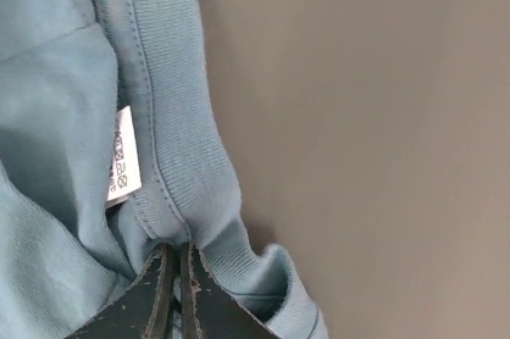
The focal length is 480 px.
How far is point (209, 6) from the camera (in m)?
0.140
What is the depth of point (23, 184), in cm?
14.1
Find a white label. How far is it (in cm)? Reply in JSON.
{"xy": [122, 157], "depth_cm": 14.1}
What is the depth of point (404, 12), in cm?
14.8
